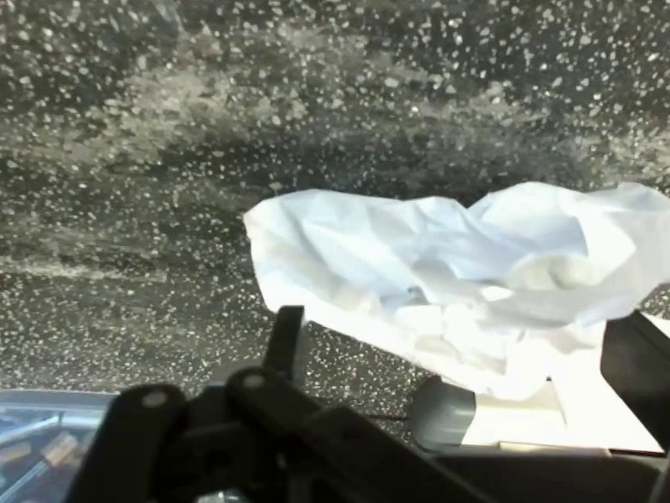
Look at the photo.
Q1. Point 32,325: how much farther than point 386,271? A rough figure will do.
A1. 9 cm

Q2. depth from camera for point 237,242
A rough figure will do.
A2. 22 cm

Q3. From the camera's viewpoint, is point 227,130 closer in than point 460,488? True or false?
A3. false

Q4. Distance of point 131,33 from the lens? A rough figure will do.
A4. 16 cm

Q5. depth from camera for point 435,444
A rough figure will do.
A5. 30 cm

